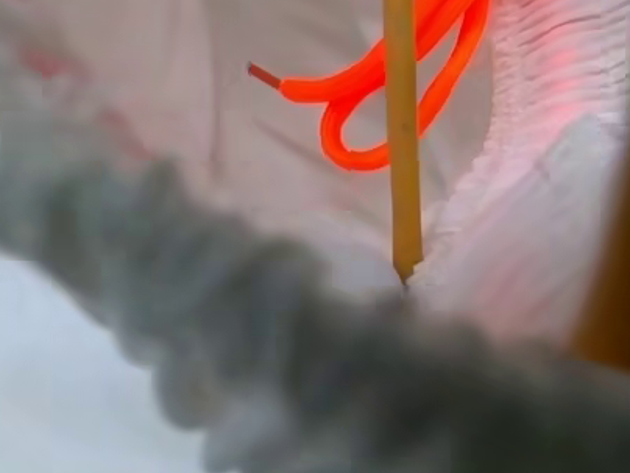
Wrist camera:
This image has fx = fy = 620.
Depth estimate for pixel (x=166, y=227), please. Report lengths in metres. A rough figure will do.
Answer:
0.07 m.
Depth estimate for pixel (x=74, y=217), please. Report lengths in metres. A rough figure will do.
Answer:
0.07 m.
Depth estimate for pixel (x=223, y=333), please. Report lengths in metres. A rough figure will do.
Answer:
0.07 m.
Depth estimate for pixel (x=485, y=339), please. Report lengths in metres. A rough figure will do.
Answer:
0.07 m.
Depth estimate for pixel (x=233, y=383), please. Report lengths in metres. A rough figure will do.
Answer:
0.07 m.
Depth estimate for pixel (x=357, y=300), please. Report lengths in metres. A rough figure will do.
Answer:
0.07 m.
